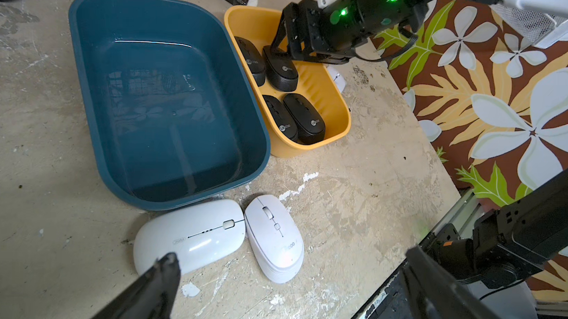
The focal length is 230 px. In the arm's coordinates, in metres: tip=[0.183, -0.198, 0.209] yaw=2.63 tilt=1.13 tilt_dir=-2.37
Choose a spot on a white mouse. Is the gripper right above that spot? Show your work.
White mouse: at (199, 231)
Where the gripper would land: (195, 283)
Gap right in the image ≈ -0.012 m
Gap up in the image ≈ 0.040 m
Image right, in the arm's axes = (cos(yaw), sin(yaw)) = (cos(2.63), sin(2.63)) = (-0.872, 0.490)
Image up, in the arm's axes = (-sin(yaw), cos(yaw)) = (-0.490, -0.872)
Move = gap right * image right + gap up * image up = -0.012 * (-0.872, 0.490) + 0.040 * (-0.490, -0.872) = (-0.009, -0.041) m
Goal = tip + move = (0.183, -0.198) + (-0.009, -0.041) = (0.174, -0.239) m
Distance to move = sqrt((-0.009)^2 + (-0.041)^2) = 0.042 m
Lined up (within 0.02 m)? 0.042 >= 0.02, so no
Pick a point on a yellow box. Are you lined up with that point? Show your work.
Yellow box: at (252, 23)
Where the gripper would land: (195, 283)
Gap right in the image ≈ 0.002 m
Gap up in the image ≈ 0.362 m
Image right, in the arm's axes = (cos(yaw), sin(yaw)) = (cos(2.63), sin(2.63)) = (-0.872, 0.490)
Image up, in the arm's axes = (-sin(yaw), cos(yaw)) = (-0.490, -0.872)
Move = gap right * image right + gap up * image up = 0.002 * (-0.872, 0.490) + 0.362 * (-0.490, -0.872) = (-0.179, -0.315) m
Goal = tip + move = (0.183, -0.198) + (-0.179, -0.315) = (0.004, -0.513) m
Distance to move = sqrt((-0.179)^2 + (-0.315)^2) = 0.362 m
Lined up (within 0.02 m)? 0.362 >= 0.02, so no
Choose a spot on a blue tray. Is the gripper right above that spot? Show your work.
Blue tray: at (178, 132)
Where the gripper would land: (195, 283)
Gap right in the image ≈ -0.057 m
Gap up in the image ≈ 0.152 m
Image right, in the arm's axes = (cos(yaw), sin(yaw)) = (cos(2.63), sin(2.63)) = (-0.872, 0.490)
Image up, in the arm's axes = (-sin(yaw), cos(yaw)) = (-0.490, -0.872)
Move = gap right * image right + gap up * image up = -0.057 * (-0.872, 0.490) + 0.152 * (-0.490, -0.872) = (-0.025, -0.160) m
Goal = tip + move = (0.183, -0.198) + (-0.025, -0.160) = (0.158, -0.358) m
Distance to move = sqrt((-0.025)^2 + (-0.160)^2) = 0.162 m
Lined up (within 0.02 m)? 0.162 >= 0.02, so no
